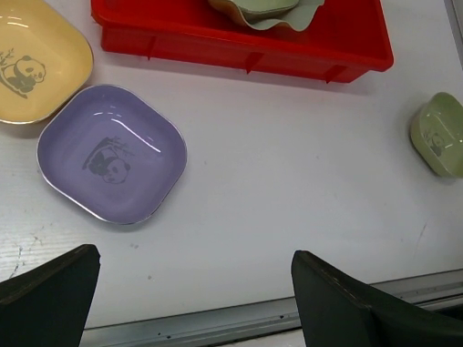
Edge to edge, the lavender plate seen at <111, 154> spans 143 millimeters.
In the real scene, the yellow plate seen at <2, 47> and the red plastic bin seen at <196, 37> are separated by 219 millimeters, point to point.
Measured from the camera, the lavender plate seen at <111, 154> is 420 millimeters away.
